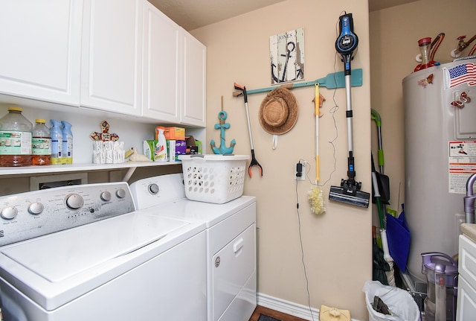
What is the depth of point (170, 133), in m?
1.692
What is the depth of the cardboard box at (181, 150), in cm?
175.1
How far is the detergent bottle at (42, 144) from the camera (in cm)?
110.7
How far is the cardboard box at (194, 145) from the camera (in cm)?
192.3
